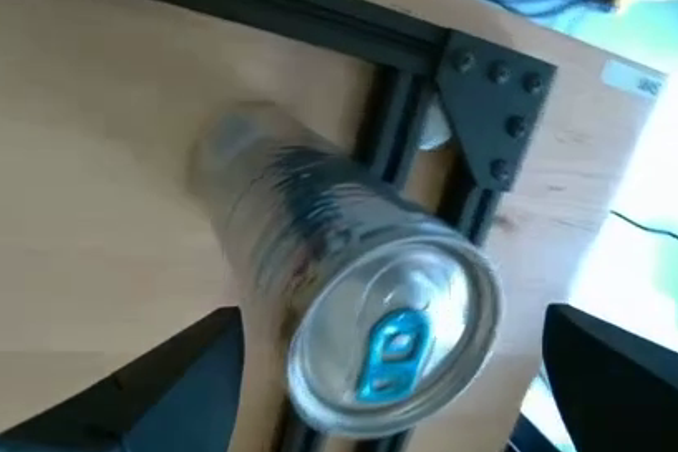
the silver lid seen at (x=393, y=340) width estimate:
53 mm
